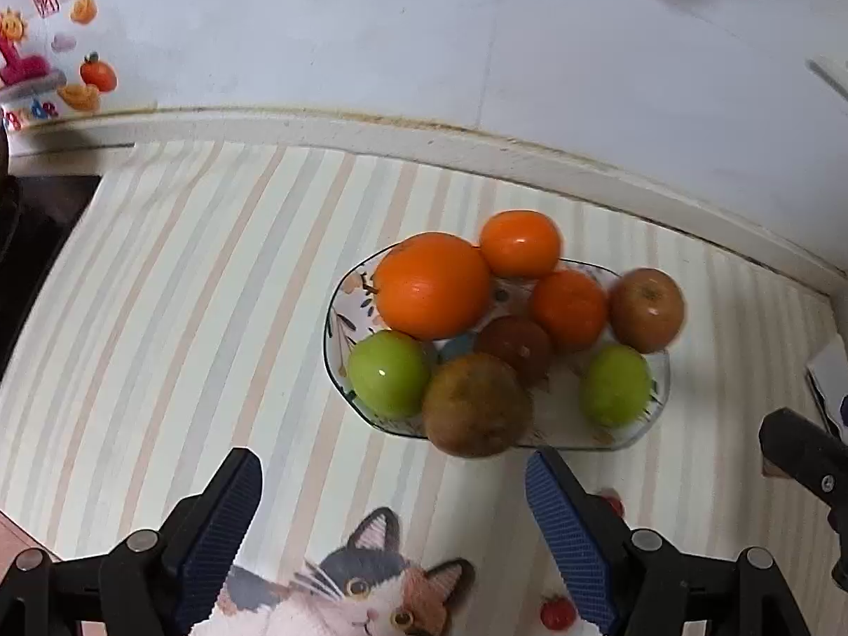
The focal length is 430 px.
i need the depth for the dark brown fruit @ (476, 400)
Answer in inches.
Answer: 9.2
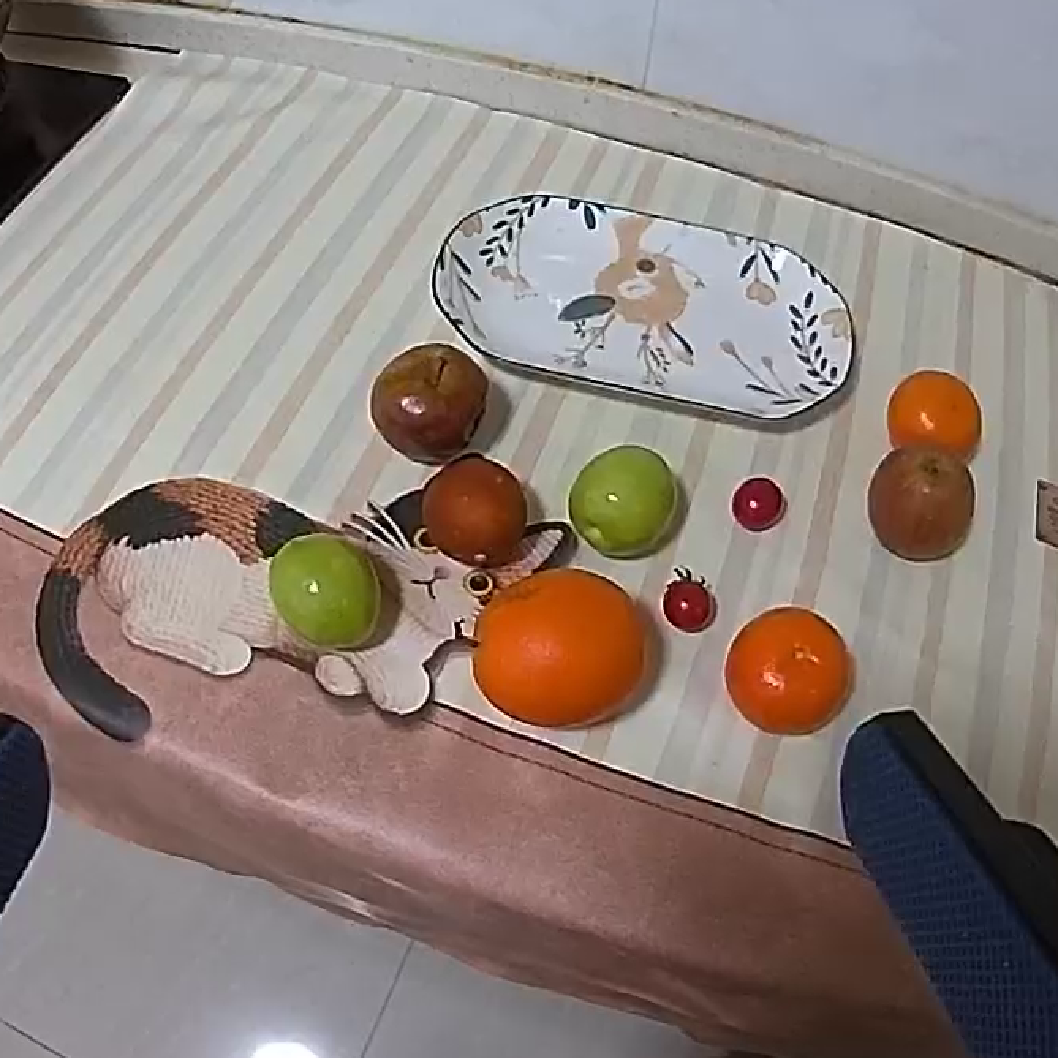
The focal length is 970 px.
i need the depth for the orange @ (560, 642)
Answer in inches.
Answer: 17.3
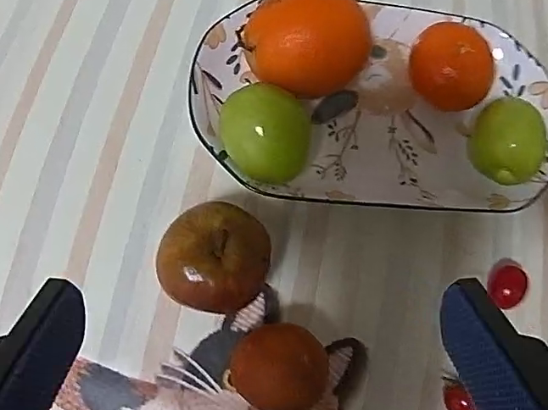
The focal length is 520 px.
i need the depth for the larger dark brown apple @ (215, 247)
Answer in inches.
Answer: 10.8
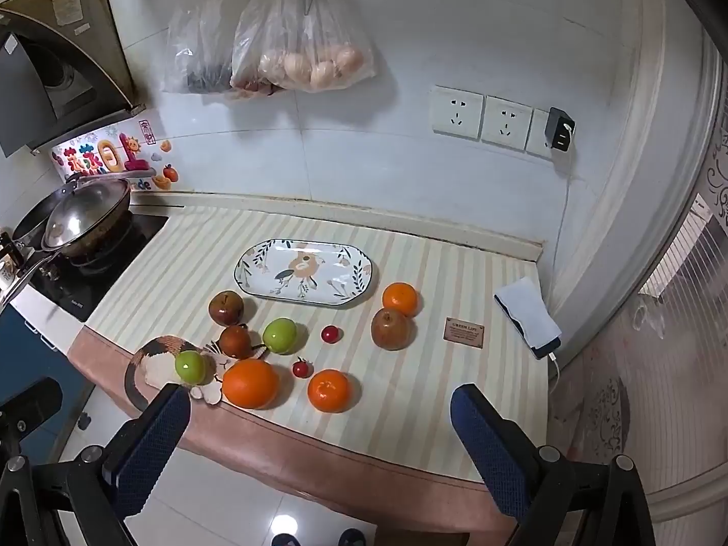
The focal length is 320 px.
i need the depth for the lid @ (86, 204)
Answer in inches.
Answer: 25.6
